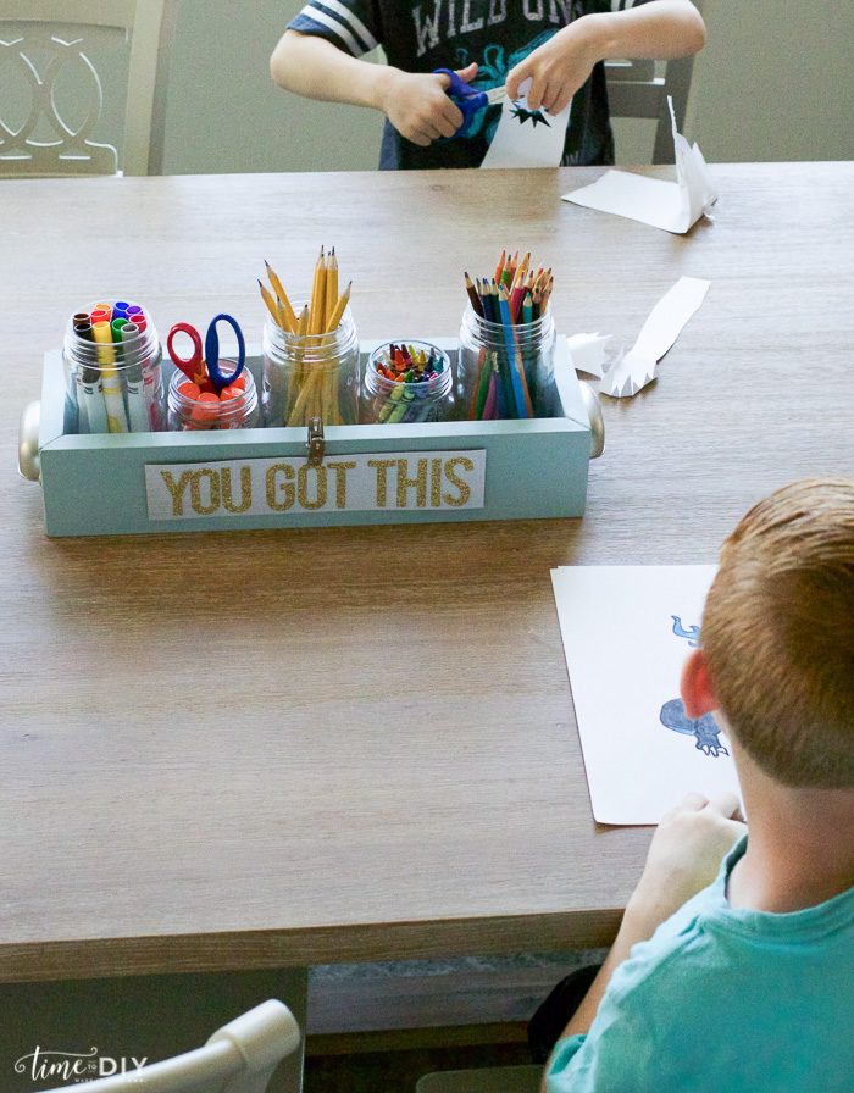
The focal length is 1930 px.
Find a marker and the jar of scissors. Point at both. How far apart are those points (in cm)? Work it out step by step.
Marker: at (110, 379), depth ≈ 152.3 cm
Jar of scissors: at (210, 382), depth ≈ 156.5 cm
Gap across the image ≈ 7.4 cm
Depth gap = 156.5 - 152.3 = 4.2 cm
Straight-line distance = √(gap across the image² + depth gap²) = √(7.4² + 4.2²) = 8.5 cm
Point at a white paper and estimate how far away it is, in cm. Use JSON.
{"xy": [637, 688], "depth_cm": 146.1}
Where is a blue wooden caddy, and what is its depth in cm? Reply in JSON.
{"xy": [312, 465], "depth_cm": 155.3}
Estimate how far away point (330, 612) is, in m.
1.51
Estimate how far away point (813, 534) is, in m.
1.19
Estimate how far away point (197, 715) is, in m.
1.42
